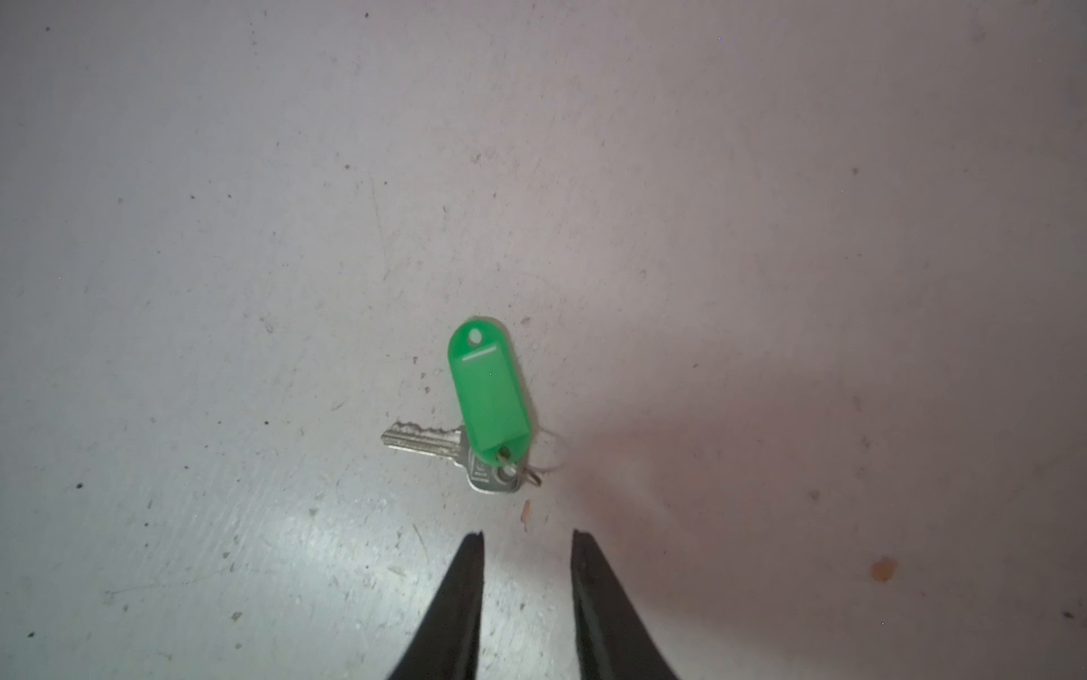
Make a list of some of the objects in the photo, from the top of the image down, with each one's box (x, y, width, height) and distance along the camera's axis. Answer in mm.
1. green key tag: [448, 319, 84, 148]; 134 mm
2. silver key: [382, 421, 140, 72]; 139 mm

